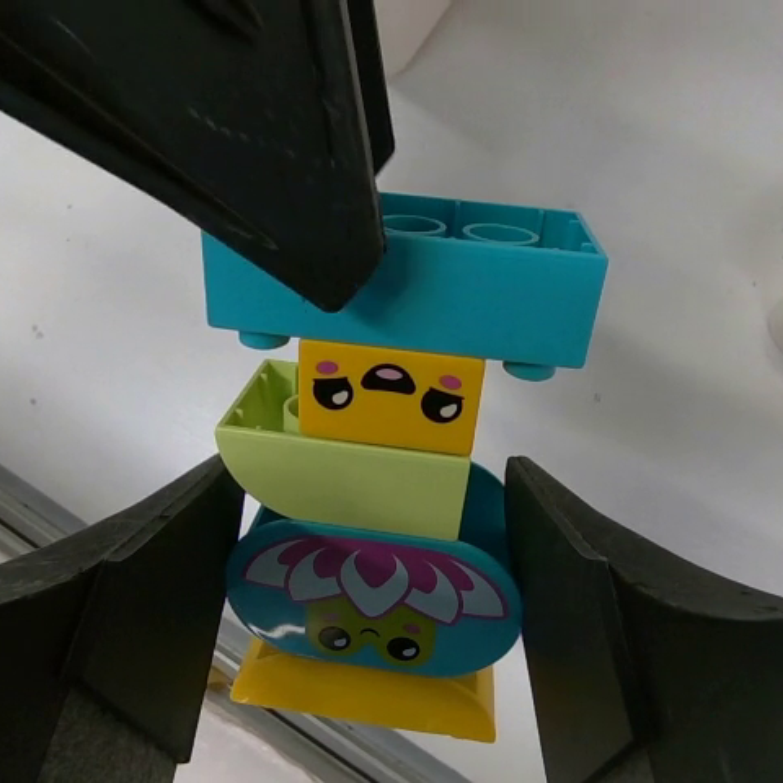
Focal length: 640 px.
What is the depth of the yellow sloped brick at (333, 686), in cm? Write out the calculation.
Actual span ≈ 5.9 cm
Opposite edges: (238, 675), (493, 705)
Span in the image = sqrt((493 - 238)^2 + (705 - 675)^2) = 257 px
Distance from the camera = focal length * actual span / span in the image = 640 * 5.9 / 257 = 14.7 cm
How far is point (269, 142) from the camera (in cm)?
8.3
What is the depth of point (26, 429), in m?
0.369
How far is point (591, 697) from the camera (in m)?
0.083
